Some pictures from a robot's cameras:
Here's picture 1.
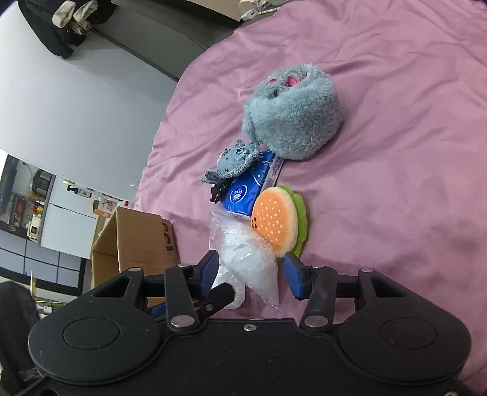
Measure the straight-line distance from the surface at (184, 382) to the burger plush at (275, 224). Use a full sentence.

Going straight from the surface at (184, 382) to the burger plush at (275, 224) covers 14.4 cm.

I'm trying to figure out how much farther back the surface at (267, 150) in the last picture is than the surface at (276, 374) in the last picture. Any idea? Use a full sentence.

Compared with the surface at (276, 374) in the last picture, the surface at (267, 150) in the last picture is farther from the lens by 18.3 cm.

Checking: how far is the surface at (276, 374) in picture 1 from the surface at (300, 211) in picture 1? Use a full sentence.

The distance from the surface at (276, 374) in picture 1 to the surface at (300, 211) in picture 1 is 14.2 cm.

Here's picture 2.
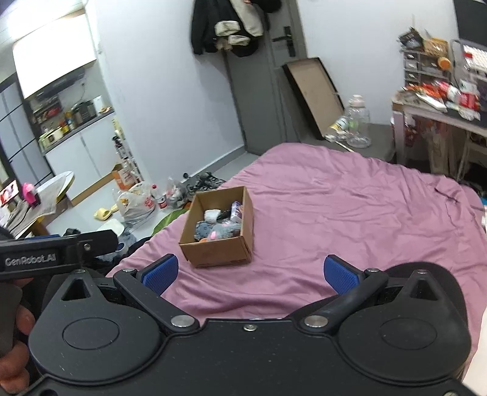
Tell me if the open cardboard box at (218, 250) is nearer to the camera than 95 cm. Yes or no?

Yes.

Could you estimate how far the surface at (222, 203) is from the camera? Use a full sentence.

Relative to the camera, the surface at (222, 203) sits at a depth of 65.6 cm.

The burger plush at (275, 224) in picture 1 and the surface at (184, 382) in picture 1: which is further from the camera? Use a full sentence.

As for the burger plush at (275, 224) in picture 1 and the surface at (184, 382) in picture 1, the farther away is the burger plush at (275, 224) in picture 1.

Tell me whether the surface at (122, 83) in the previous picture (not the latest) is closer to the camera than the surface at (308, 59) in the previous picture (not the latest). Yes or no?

No.

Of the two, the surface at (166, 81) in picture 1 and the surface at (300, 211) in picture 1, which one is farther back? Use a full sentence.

Between the surface at (166, 81) in picture 1 and the surface at (300, 211) in picture 1, the greater distance from the camera belongs to the surface at (166, 81) in picture 1.

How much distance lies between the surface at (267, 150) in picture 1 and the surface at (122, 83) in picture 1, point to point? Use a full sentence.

The surface at (122, 83) in picture 1 lies at a distance from the surface at (267, 150) in picture 1 of about 144.4 cm.

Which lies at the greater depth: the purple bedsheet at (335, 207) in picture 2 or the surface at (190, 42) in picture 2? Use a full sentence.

Between the purple bedsheet at (335, 207) in picture 2 and the surface at (190, 42) in picture 2, the object deeper in the scene is the surface at (190, 42) in picture 2.

